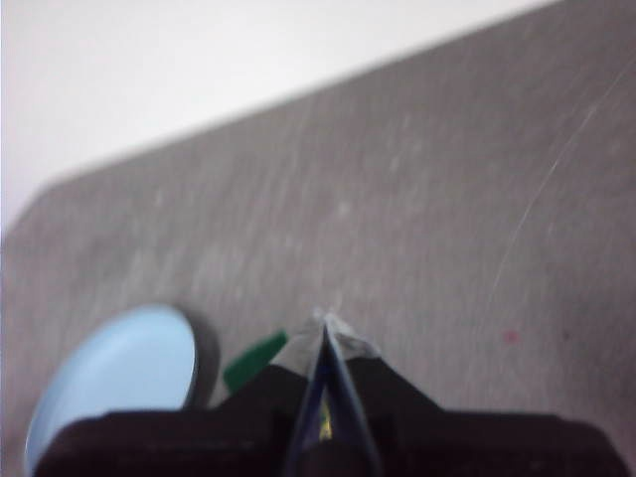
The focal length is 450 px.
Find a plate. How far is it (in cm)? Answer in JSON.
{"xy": [114, 373], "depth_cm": 49.3}
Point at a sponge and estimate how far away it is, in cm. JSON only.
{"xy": [253, 360], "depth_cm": 38.9}
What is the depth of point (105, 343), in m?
0.51
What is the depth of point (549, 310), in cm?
34.5
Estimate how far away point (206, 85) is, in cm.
80.5
